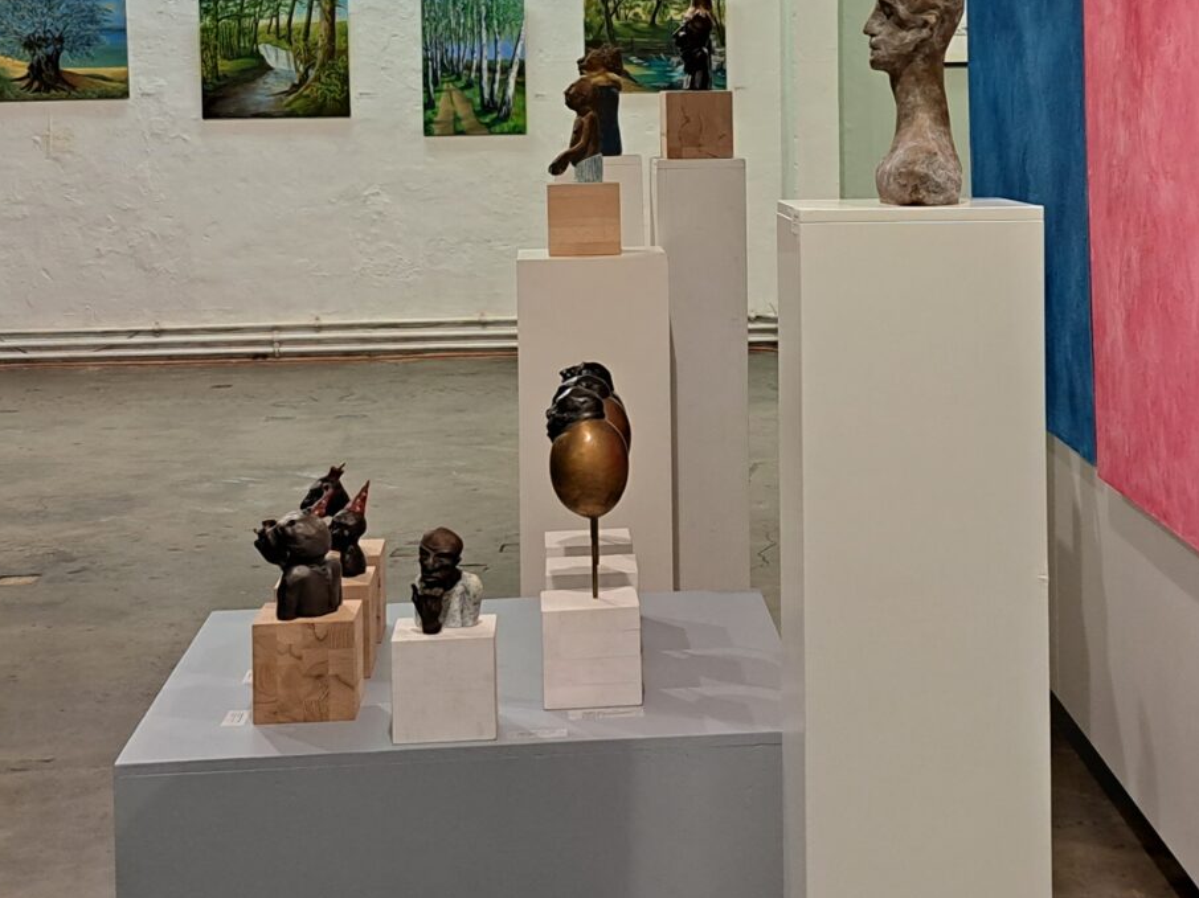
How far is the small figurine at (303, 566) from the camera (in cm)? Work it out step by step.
Edges: (287, 514), (314, 618)
Actual span ≈ 16.2 cm
Span in pixels = √((314 - 287)² + (618 - 514)²) = 107 px
Focal length ≈ 2350 px
Distance = focal length · actual span / span in pixels = 2350 · 16.2 / 107 = 355.8 cm
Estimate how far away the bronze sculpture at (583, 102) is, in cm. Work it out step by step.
Edges: (597, 44), (567, 173)
Actual span ≈ 28.3 cm
Span in pixels = √((597 - 567)² + (173 - 44)²) = 132 px
Distance = focal length · actual span / span in pixels = 2350 · 28.3 / 132 = 503.8 cm
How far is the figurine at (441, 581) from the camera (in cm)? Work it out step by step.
Edges: (439, 526), (467, 626)
Actual span ≈ 15.1 cm
Span in pixels = √((467 - 439)² + (626 - 526)²) = 104 px
Distance = focal length · actual span / span in pixels = 2350 · 15.1 / 104 = 341.2 cm
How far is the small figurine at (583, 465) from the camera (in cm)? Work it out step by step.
Edges: (590, 362), (590, 593)
Actual span ≈ 35.9 cm
Span in pixels = 593 - 362 = 231 px
Distance = focal length · actual span / span in pixels = 2350 · 35.9 / 231 = 365.2 cm
